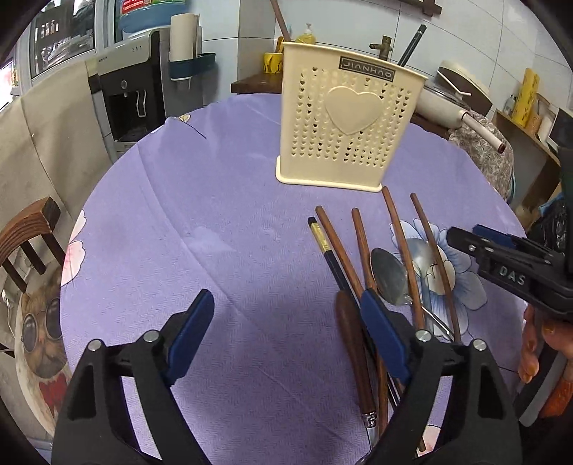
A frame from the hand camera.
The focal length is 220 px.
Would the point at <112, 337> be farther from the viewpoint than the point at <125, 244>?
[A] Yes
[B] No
B
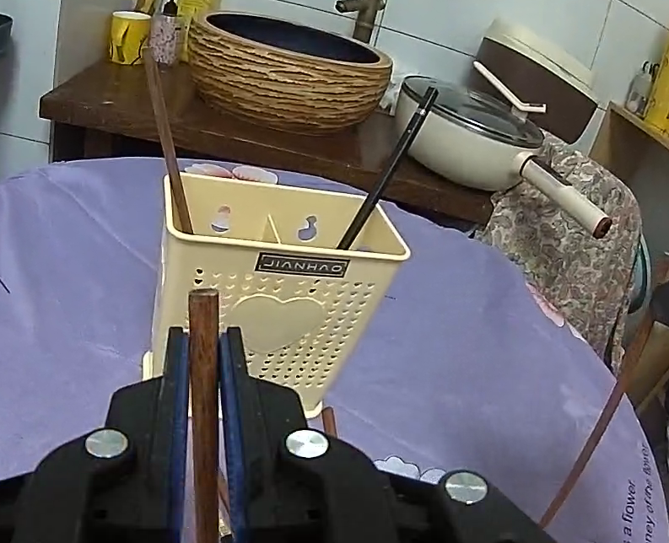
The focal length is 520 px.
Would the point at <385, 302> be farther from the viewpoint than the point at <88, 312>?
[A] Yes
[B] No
A
